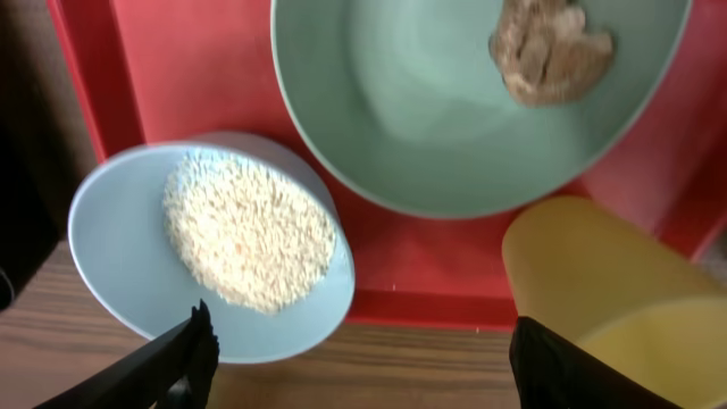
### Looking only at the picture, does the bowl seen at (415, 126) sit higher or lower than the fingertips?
In the picture, the bowl seen at (415, 126) appears higher than the fingertips.

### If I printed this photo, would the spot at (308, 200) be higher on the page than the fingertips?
Yes.

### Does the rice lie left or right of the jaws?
Left, I think.

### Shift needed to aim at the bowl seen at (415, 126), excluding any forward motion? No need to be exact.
Adjust 0.02m right and 0.03m up.

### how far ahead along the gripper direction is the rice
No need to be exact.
It's 0.09m.

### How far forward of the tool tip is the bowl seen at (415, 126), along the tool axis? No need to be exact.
About 0.10m, forward only.

